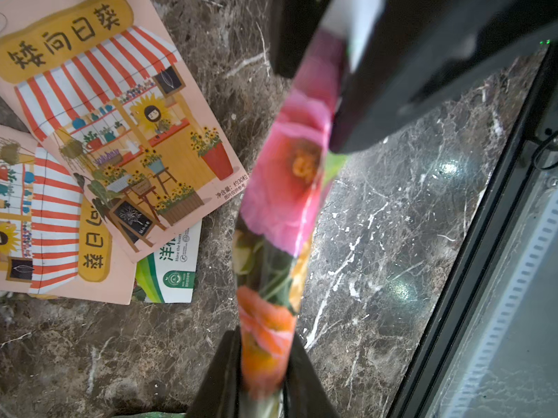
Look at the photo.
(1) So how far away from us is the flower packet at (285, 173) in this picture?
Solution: Estimated at 2.0 in.
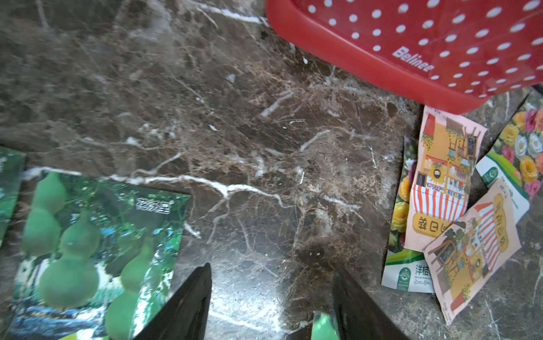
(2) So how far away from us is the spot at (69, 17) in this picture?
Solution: Estimated at 6.2 in.
